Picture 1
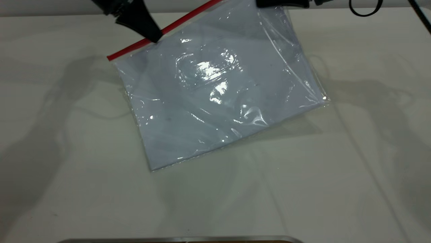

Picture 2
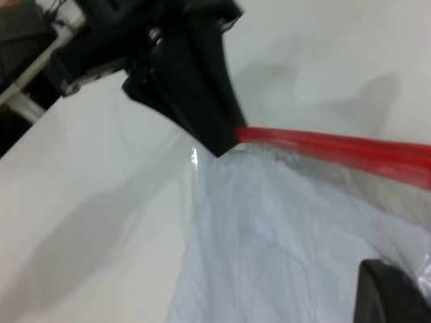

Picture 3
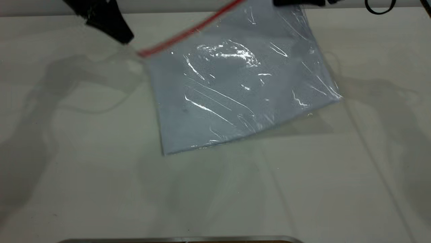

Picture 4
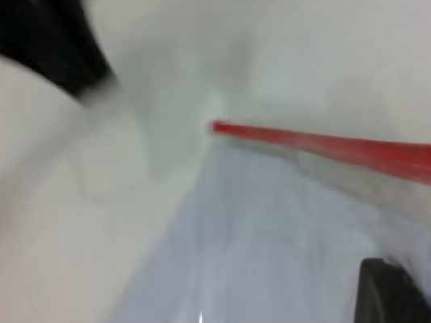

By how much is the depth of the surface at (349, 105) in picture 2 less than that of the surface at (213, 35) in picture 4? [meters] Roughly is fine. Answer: 0.08 metres
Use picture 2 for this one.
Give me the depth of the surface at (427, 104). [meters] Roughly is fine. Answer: 0.37 metres
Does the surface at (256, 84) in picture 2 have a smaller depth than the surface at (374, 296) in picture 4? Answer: no
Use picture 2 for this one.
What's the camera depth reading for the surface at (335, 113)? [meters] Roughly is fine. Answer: 0.41 metres
